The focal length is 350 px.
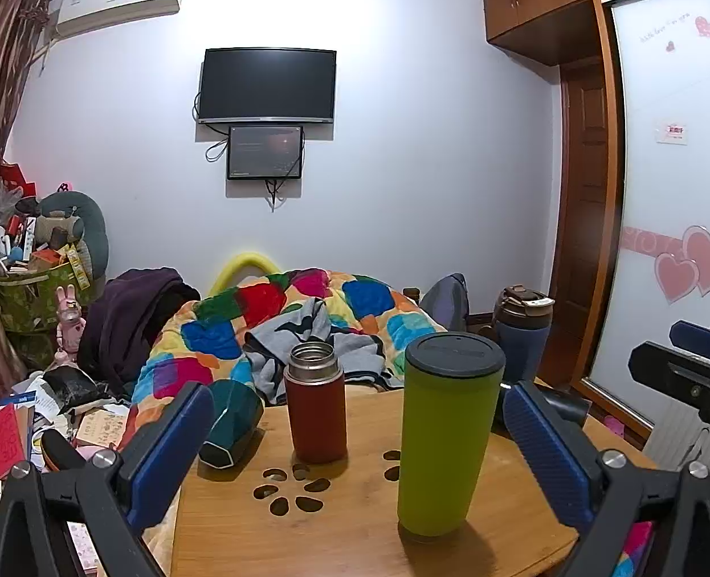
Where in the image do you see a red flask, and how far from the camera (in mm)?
(317, 410), 329 mm

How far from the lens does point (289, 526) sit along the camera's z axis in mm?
263

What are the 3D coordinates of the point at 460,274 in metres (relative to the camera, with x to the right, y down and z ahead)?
(0.666, -0.090, 2.153)

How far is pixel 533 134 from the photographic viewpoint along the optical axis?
220.0 cm

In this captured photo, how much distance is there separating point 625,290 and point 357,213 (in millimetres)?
1522

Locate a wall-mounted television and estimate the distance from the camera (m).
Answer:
[267,85], 1.626 m

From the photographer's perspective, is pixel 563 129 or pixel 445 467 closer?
pixel 445 467

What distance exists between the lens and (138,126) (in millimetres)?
1539

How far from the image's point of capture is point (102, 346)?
2.341 feet

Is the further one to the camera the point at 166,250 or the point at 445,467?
the point at 166,250

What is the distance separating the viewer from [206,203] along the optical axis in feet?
5.85

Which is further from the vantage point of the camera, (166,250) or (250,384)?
(166,250)

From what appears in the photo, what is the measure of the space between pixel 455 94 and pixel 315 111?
94.7 cm

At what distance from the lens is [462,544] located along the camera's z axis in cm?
23.4

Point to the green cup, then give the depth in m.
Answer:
(445,436), 0.202 m

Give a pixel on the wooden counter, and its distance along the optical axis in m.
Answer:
(349, 561), 0.226 m

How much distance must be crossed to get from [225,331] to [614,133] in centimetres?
175.1

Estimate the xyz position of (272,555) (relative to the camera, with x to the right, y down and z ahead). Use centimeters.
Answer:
(-7.1, 22.7, 22.8)

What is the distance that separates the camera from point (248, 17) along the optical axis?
1512 mm

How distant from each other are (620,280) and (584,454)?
5.544 feet

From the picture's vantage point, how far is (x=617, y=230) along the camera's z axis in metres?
1.26
